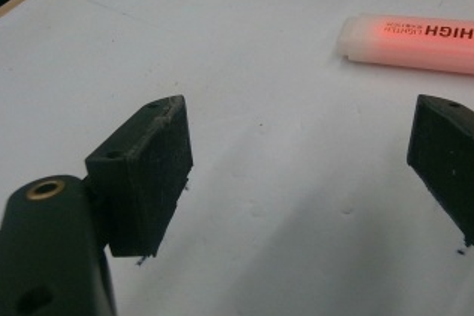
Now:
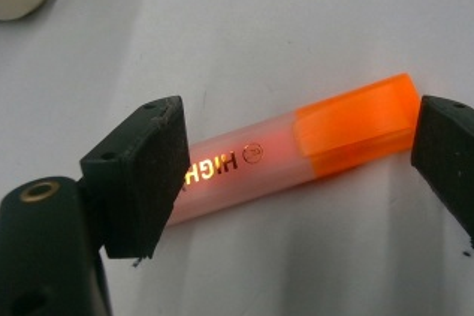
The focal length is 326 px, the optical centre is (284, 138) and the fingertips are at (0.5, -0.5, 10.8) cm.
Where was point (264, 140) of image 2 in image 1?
out of view
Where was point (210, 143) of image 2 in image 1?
[454, 20]
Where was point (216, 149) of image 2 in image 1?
[458, 24]
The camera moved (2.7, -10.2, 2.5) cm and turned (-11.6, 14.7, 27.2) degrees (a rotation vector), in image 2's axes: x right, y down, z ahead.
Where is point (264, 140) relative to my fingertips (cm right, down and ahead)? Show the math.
Same point in image 1: out of view, so can't triangulate
Depth ~ 11.2 cm
Right of the camera = (x - centre x) * depth / focal length = (264 - 284) * 11.2 / 326 = -0.7 cm
Down from the camera = (y - centre y) * depth / focal length = (140 - 138) * 11.2 / 326 = 0.1 cm
Offset = (right, down, depth) - fingertips = (-0.7, 0.1, 11.2) - (0.5, -0.5, 10.8) = (-1.2, 0.6, 0.4) cm
If I closed now, would that point be between the fingertips? yes
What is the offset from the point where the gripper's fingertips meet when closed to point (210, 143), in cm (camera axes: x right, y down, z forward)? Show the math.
Same point in image 1: (454, 20)
Lens distortion: small
Without the rotation = (454, 20) rotated by (11.6, -14.7, -27.2) degrees = (286, -98)
Shift in y = -98 - 143 = -241 px
Pixels from centre = -98 - 138 = -236 px
Depth = (focal length * move down - pixels from centre * move ahead) / shift = (326 * (-10.2) - (-236) * 2.5) / (-241) = (-3325.2 - (-590)) / (-241) = -2735.2 / (-241) = 11.3 cm
Right of the camera = (x - centre x) * depth / focal length = (210 - 284) * 11.3 / 326 = -2.6 cm
Down from the camera = (y - centre y) * depth / focal length = (143 - 138) * 11.3 / 326 = 0.2 cm
Offset = (right, down, depth) - fingertips = (-2.6, 0.2, 11.3) - (0.5, -0.5, 10.8) = (-3.1, 0.7, 0.5) cm
If I closed now, would that point be between the fingertips? maybe
